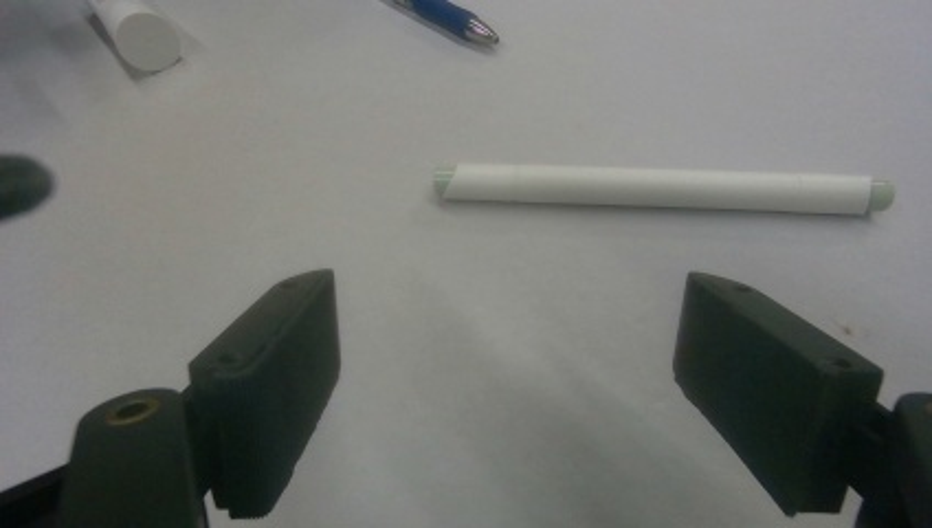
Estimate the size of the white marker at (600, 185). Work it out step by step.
True size ≈ 14.6 cm
Endpoints: (436, 179), (893, 197)
Apparent size = √((893 - 436)² + (197 - 179)²) = 457 px
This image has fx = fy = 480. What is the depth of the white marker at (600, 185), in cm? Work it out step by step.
Depth = focal length × true size / apparent size = 480 × 14.6 / 457 = 15.3 cm
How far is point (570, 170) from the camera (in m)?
0.161
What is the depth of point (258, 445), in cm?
6.4
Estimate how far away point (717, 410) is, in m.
0.085
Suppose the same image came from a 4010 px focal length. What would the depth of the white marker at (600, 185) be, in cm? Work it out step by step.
Depth = focal length × true size / apparent size = 4010 × 14.6 / 457 = 128.1 cm
